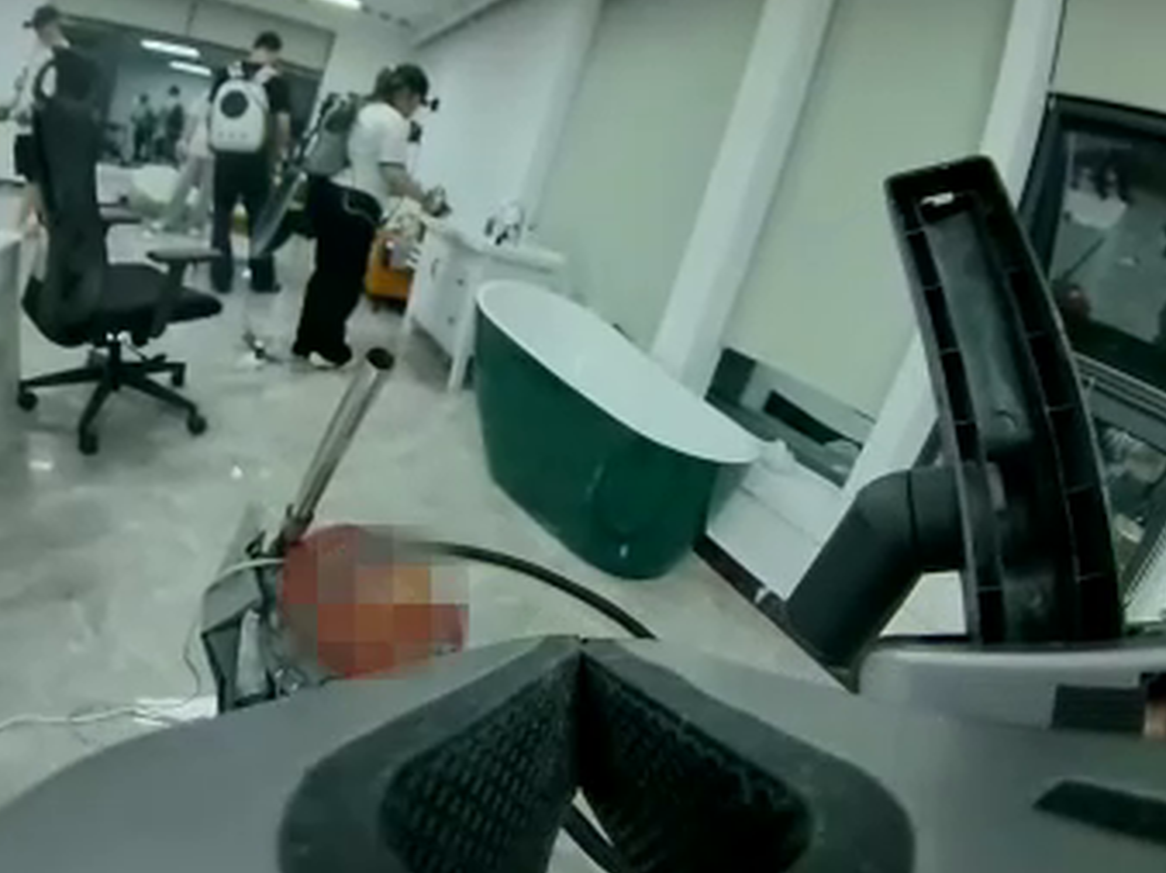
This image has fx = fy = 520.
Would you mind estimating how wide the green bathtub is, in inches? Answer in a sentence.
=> Edge to edge, the green bathtub spans 38.1 inches.
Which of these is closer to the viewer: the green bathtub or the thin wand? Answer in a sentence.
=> Comparing how far the green bathtub and the thin wand are from the camera, the nearer is the thin wand.
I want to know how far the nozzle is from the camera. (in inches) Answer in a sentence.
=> Measured from the camera, the nozzle is 5.4 inches away.
